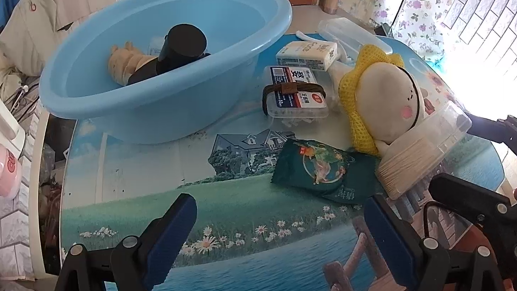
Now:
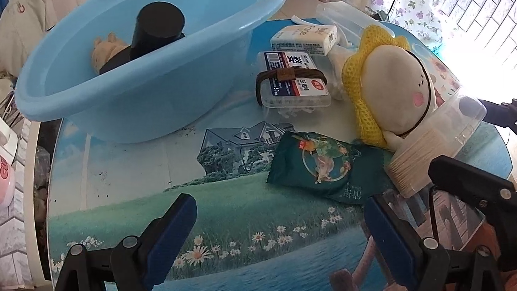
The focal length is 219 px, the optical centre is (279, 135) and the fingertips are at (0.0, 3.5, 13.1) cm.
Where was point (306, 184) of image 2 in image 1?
[305, 185]
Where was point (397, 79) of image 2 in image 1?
[387, 94]
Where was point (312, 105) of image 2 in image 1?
[311, 116]
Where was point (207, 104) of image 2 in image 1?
[218, 112]
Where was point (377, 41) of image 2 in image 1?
[372, 59]
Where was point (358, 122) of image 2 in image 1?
[352, 132]
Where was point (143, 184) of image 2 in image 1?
[157, 181]
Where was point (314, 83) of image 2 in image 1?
[314, 96]
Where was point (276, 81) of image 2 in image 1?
[280, 94]
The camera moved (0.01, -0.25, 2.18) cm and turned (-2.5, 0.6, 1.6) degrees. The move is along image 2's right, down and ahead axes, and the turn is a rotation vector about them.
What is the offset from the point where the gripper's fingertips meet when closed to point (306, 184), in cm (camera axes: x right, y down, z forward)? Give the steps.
Same point in image 1: (305, 185)
Lens distortion: too large to triangulate
Estimated depth ≈ 14.1 cm
Right of the camera = (x - centre x) * depth / focal length = (306 - 279) * 14.1 / 219 = 1.7 cm
Down from the camera = (y - centre y) * depth / focal length = (184 - 135) * 14.1 / 219 = 3.2 cm
Offset = (right, down, depth) - fingertips = (1.7, 3.2, 14.1) - (0.0, 3.5, 13.1) = (1.7, -0.3, 1.0) cm
Between the fingers? maybe
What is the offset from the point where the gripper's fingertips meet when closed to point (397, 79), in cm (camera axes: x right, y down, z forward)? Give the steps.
Same point in image 1: (387, 94)
Lens distortion: too large to triangulate
Estimated depth ≈ 14.2 cm
Right of the camera ≈ 8.7 cm
Down from the camera ≈ -4.2 cm
Offset = (right, down, depth) - fingertips = (8.7, -4.2, 14.2) - (0.0, 3.5, 13.1) = (8.7, -7.7, 1.1) cm
Between the fingers? no
